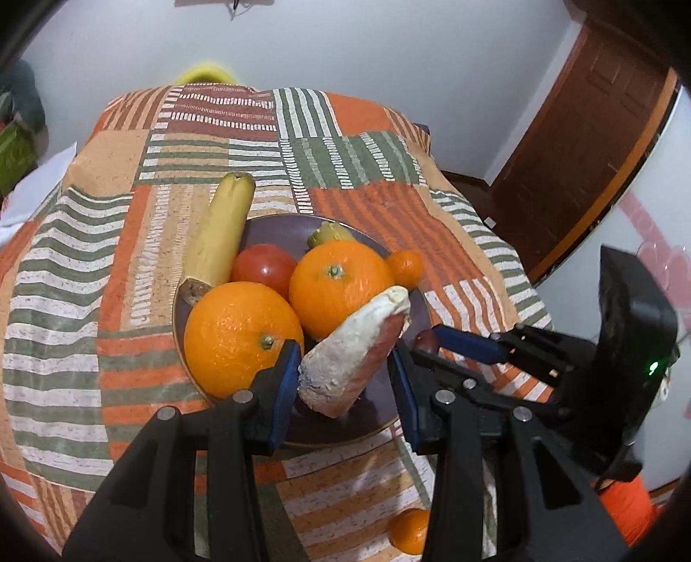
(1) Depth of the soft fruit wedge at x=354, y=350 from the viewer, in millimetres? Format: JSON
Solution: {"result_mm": 96}
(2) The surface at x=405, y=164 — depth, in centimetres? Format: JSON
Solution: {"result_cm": 38.0}
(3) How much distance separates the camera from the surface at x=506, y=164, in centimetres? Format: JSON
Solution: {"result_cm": 169.6}
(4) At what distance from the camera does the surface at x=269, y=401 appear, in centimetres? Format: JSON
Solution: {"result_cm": 7.5}
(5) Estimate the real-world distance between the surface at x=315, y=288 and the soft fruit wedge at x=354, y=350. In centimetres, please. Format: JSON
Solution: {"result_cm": 5.3}
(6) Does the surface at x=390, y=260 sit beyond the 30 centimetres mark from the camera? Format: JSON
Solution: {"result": false}
